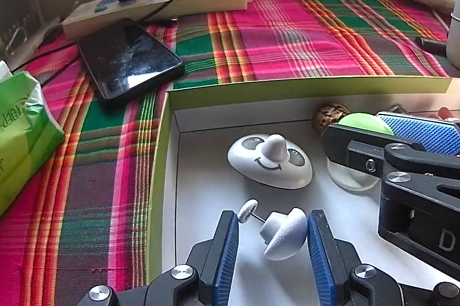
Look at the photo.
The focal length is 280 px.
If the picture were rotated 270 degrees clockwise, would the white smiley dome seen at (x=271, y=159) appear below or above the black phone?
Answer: above
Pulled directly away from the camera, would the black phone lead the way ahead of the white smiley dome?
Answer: yes
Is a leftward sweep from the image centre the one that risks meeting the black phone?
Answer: yes
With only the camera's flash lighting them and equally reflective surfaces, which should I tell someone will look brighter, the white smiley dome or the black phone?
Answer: the white smiley dome
